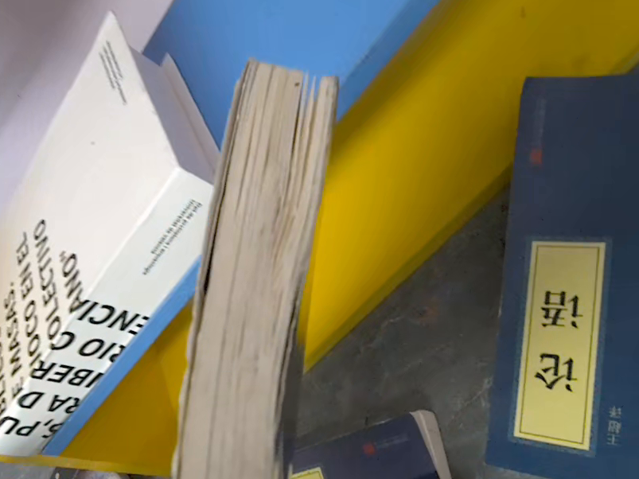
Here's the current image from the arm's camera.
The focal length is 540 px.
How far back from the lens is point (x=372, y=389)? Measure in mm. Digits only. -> 357
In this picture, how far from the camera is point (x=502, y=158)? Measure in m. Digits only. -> 0.346
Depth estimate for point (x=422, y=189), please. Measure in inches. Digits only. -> 14.6
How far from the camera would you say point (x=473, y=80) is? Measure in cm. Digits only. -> 37.5
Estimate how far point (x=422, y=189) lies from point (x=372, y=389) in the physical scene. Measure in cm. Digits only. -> 12.5
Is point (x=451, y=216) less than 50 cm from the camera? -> yes
